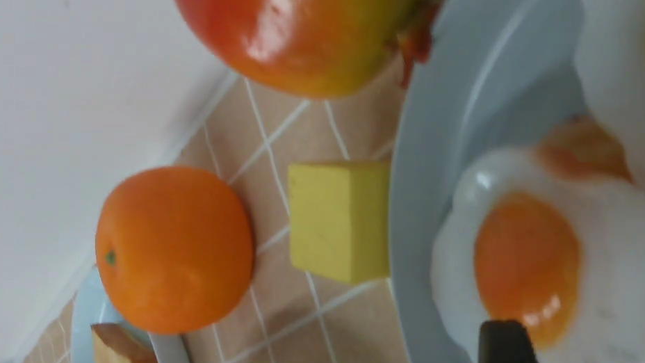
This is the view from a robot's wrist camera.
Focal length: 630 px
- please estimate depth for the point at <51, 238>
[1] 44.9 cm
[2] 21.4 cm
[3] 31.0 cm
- 1
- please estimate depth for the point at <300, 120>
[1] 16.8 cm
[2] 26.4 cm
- 2
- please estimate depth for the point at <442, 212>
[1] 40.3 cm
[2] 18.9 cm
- 2
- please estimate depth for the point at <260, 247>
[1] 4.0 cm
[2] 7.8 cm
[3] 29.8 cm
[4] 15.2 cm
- 3
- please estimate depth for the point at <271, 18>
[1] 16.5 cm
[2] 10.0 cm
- 1
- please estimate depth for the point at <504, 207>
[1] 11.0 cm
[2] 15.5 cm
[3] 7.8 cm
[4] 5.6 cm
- 2
